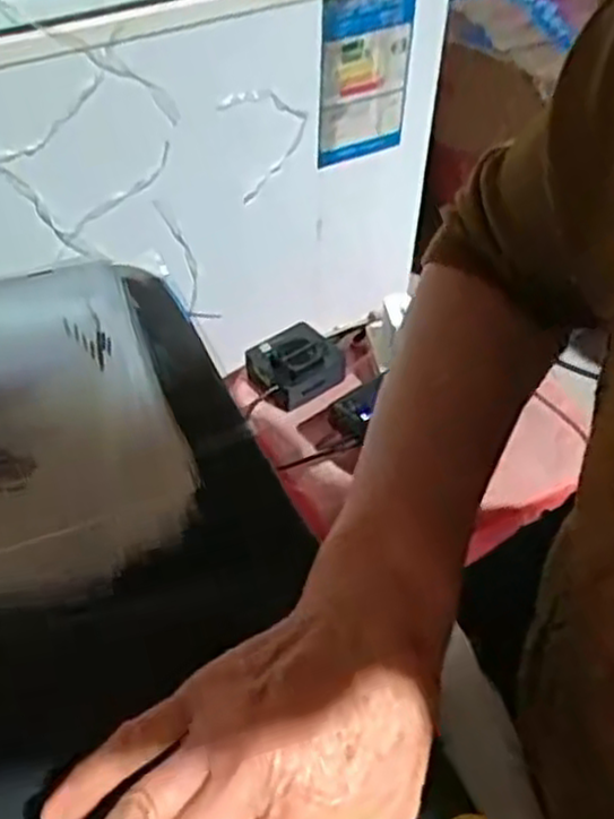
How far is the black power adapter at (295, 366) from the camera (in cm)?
83.1
